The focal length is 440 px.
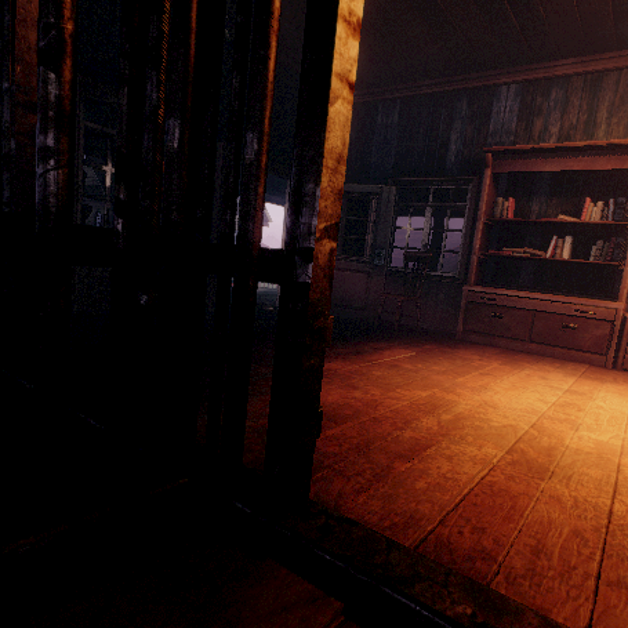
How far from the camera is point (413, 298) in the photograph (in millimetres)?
6544

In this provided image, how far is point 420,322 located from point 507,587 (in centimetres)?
633

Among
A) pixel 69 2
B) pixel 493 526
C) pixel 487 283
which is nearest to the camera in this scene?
pixel 69 2

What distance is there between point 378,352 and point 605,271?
3.58 metres

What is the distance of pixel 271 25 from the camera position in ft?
4.37

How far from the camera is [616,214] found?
5415 millimetres

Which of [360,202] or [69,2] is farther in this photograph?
[360,202]

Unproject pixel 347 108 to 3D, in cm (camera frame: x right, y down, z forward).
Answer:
(10, -56, 122)

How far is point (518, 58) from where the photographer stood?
609 centimetres

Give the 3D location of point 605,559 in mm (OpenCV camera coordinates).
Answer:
(950, 799, 1343)

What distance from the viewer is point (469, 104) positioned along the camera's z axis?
22.4 feet

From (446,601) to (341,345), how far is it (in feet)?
12.5

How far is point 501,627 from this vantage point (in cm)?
93

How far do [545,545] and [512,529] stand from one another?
0.11 metres

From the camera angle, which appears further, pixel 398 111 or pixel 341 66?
pixel 398 111

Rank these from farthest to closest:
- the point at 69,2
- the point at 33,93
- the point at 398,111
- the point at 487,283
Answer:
the point at 398,111
the point at 487,283
the point at 33,93
the point at 69,2

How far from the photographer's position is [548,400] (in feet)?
10.8

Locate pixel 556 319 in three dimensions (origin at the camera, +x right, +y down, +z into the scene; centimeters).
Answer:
(316, 8, 553)

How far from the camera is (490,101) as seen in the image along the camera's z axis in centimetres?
663

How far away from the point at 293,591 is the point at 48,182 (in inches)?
45.7

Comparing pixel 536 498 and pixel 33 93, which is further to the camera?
pixel 33 93

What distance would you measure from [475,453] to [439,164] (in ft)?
20.0

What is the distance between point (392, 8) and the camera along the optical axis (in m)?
5.40
